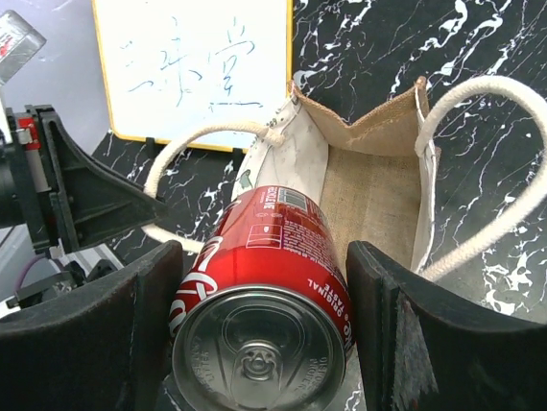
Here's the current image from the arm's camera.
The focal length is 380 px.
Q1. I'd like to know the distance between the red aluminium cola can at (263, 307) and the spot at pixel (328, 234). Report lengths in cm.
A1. 5.8 cm.

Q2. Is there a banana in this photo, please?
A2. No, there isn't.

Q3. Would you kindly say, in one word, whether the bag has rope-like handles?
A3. Yes

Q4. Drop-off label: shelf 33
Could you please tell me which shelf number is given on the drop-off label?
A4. Shelf 33

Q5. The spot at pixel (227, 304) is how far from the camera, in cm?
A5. 10.9 cm.

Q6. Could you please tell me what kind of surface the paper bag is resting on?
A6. The bag is on a black surface with white marble-like veins.

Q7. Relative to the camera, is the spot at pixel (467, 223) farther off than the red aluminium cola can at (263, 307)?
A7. Yes.

